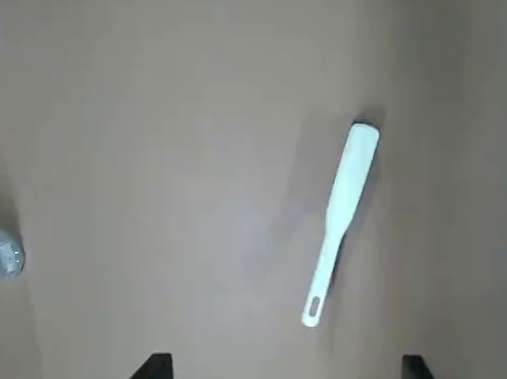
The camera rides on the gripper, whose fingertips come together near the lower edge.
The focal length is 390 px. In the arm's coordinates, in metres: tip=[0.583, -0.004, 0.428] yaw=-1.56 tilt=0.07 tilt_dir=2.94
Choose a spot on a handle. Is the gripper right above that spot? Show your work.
Handle: at (312, 314)
Where the gripper would land: (313, 214)
Error right in the picture ≈ -0.002 m
Error up in the picture ≈ -0.132 m
Picture right, in the arm's axes = (cos(yaw), sin(yaw)) = (cos(-1.56), sin(-1.56)) = (0.011, -1.000)
Picture up, in the arm's axes = (-sin(yaw), cos(yaw)) = (1.000, 0.011)
Move = error right · picture right + error up · picture up = -0.002 · (0.011, -1.000) + (-0.132) · (1.000, 0.011) = (-0.132, 0.001) m
New position = tip + move = (0.583, -0.004) + (-0.132, 0.001) = (0.451, -0.003) m
Distance to move = √((-0.132)² + 0.001²) = 0.132 m
Lined up (within 0.02 m)? 0.132 ≥ 0.02, so no
